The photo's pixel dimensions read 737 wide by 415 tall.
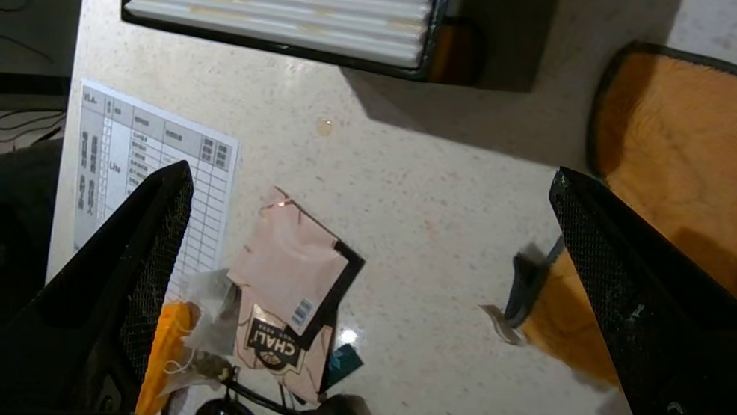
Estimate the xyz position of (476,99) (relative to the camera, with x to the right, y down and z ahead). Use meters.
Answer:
(0.060, -0.060, 0.275)

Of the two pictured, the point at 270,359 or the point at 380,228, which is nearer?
the point at 380,228

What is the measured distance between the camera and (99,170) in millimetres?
456

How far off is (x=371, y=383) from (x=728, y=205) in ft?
0.72

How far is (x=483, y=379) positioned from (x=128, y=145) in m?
0.35

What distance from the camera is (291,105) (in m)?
0.34

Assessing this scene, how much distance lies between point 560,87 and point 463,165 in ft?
0.21

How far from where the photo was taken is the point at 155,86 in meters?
0.40

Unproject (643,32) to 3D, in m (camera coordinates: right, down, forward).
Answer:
(0.129, -0.082, 0.236)

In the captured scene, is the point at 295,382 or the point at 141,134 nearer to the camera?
the point at 295,382

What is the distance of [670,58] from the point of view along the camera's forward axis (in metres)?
0.23

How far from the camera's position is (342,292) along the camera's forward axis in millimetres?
329

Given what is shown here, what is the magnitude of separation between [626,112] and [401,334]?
6.93 inches

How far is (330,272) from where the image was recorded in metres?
0.33

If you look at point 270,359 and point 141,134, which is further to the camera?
point 141,134

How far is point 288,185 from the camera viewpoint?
0.35 m

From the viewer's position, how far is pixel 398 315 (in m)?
0.31
